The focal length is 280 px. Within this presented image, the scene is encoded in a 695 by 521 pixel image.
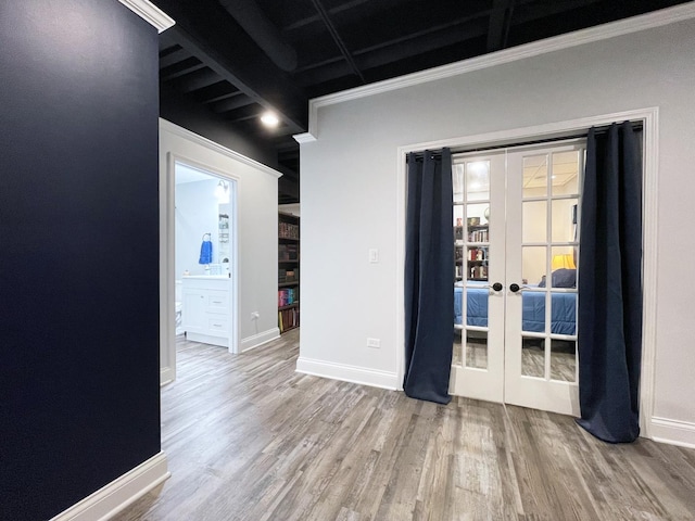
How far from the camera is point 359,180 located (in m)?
2.72

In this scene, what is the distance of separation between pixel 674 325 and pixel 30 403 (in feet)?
11.3

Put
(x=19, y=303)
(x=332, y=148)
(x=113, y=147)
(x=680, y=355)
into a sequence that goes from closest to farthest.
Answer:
1. (x=19, y=303)
2. (x=113, y=147)
3. (x=680, y=355)
4. (x=332, y=148)

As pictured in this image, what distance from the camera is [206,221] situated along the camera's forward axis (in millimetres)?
5055

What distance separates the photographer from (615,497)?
141 centimetres

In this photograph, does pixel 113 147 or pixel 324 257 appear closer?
pixel 113 147

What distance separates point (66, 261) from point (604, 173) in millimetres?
3153

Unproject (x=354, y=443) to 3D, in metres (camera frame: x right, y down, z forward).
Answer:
(0.05, 1.18, 1.83)

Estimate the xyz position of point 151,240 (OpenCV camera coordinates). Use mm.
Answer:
(-1057, -108, 1532)

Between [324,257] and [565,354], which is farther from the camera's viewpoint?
[324,257]

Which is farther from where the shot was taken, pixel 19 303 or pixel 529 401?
pixel 529 401

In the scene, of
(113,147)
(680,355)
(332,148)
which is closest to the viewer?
(113,147)

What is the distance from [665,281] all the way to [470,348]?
1.32m

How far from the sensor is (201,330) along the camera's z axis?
13.1ft

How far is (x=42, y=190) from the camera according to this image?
115 centimetres

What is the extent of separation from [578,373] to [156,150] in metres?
3.13

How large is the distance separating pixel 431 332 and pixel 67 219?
7.80ft

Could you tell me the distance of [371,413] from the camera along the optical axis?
2197mm

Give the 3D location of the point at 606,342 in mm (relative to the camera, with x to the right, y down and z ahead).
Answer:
(1758, 556, 1929)

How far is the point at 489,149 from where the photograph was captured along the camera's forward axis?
233 centimetres

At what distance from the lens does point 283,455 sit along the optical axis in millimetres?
1722

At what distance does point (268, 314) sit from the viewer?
4129 mm

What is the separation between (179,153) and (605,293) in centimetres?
381
